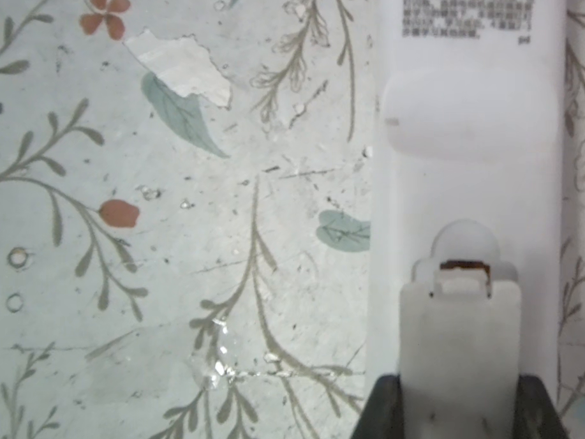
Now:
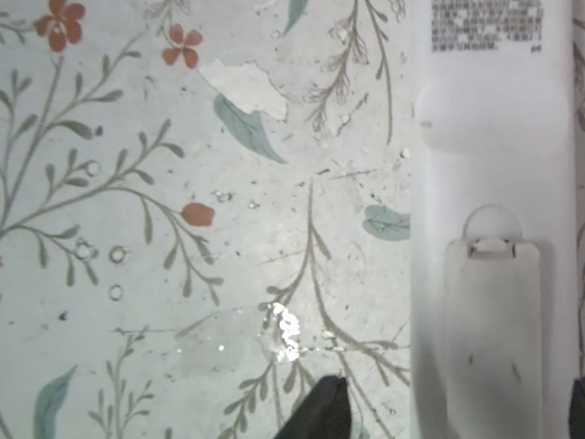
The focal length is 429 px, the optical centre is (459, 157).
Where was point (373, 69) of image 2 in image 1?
[334, 53]
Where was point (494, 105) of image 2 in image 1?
[472, 103]
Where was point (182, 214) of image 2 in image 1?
[99, 212]
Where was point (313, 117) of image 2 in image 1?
[262, 105]
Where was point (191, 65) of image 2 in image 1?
[116, 35]
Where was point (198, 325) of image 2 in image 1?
[116, 343]
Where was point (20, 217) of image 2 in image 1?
out of view
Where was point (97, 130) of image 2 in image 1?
out of view
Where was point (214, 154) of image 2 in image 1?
[140, 142]
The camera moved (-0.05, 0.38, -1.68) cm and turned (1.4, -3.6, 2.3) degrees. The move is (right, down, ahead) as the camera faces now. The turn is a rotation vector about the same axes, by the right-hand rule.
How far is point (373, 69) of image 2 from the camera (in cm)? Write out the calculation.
Same point in image 1: (334, 53)
Lens distortion: small, but non-square pixels can throw off triangulation
Depth by eye ~ 14.4 cm
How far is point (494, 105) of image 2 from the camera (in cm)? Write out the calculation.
Same point in image 1: (472, 103)
Lens distortion: small
Corrected for the turn = (472, 103) rotated by (-1.4, 3.6, -2.3) degrees = (497, 112)
Shift in y = 112 - 105 = 7 px, too small to triangulate
Depth by eye ~ 12.1 cm
